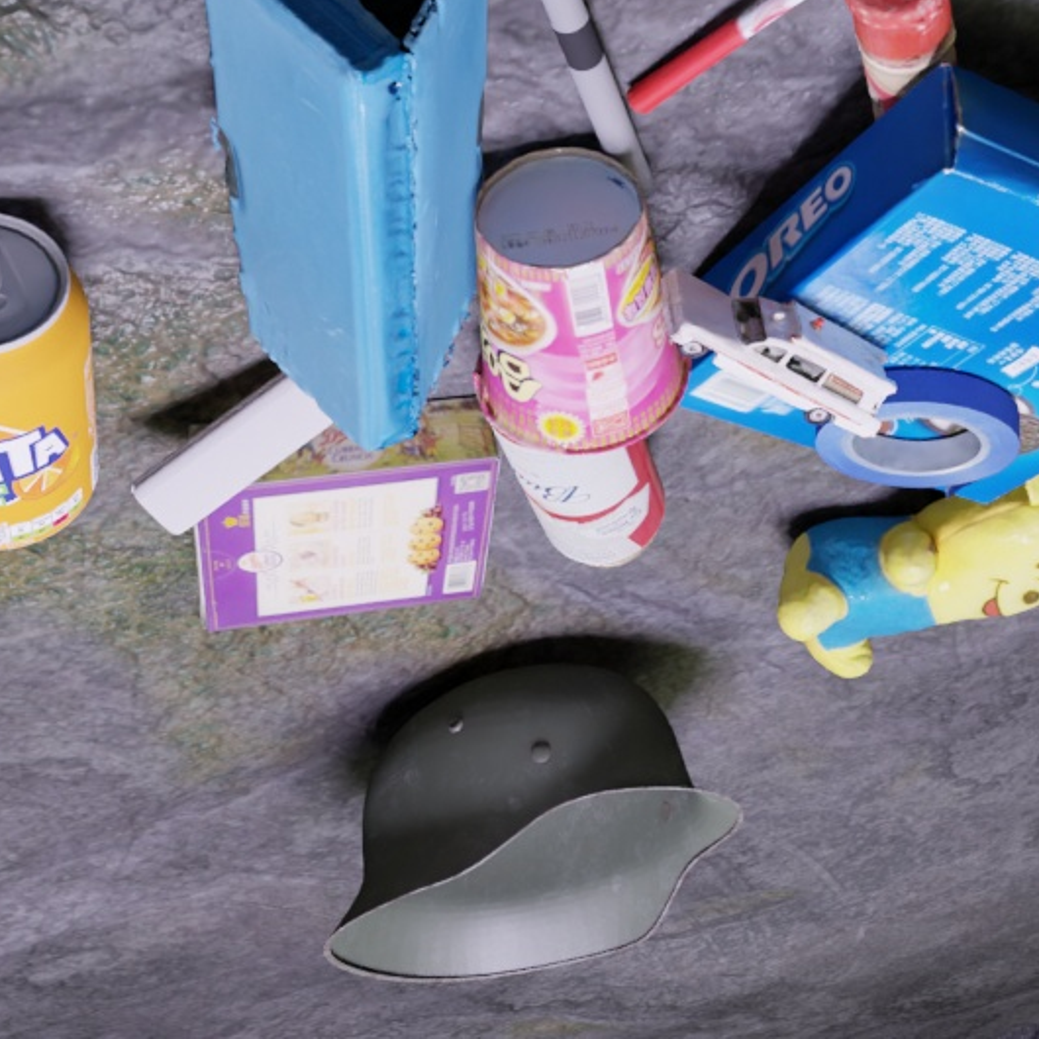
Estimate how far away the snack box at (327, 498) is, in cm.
91.8
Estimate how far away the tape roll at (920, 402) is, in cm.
83.6
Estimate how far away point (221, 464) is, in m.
0.816
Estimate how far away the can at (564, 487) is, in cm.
89.4
